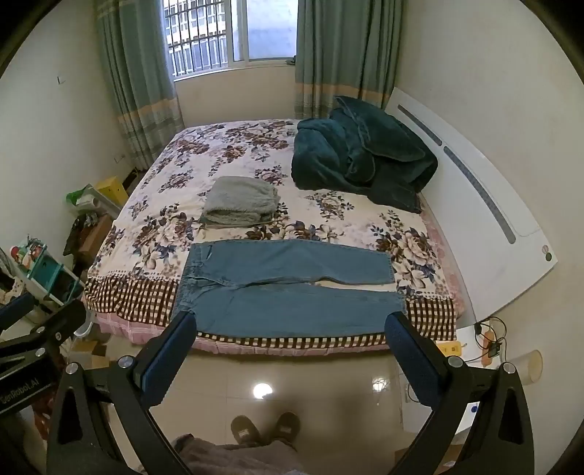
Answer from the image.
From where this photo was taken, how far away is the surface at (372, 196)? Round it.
114cm

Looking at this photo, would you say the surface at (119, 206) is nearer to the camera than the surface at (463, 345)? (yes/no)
no

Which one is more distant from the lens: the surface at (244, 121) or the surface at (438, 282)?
the surface at (244, 121)

